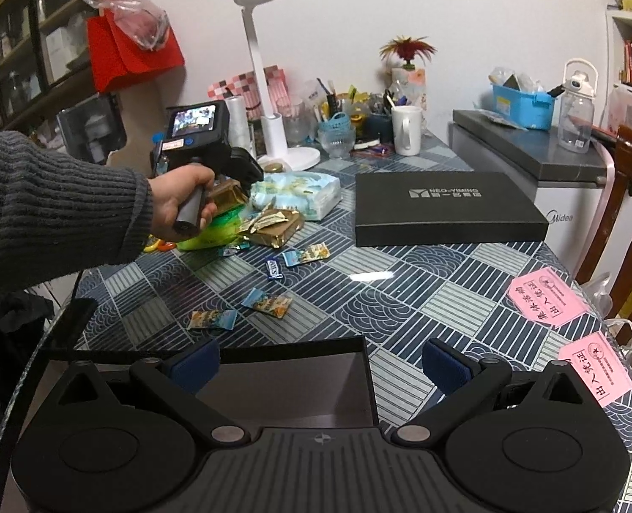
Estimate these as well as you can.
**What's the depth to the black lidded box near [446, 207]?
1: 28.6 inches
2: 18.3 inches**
2: 18.3 inches

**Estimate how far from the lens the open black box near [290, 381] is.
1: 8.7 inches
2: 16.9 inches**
1: 8.7 inches

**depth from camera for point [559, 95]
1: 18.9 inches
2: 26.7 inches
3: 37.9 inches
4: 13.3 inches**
2: 26.7 inches

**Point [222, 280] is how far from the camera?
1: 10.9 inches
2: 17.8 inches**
2: 17.8 inches

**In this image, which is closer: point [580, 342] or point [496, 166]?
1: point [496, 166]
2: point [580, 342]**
2: point [580, 342]

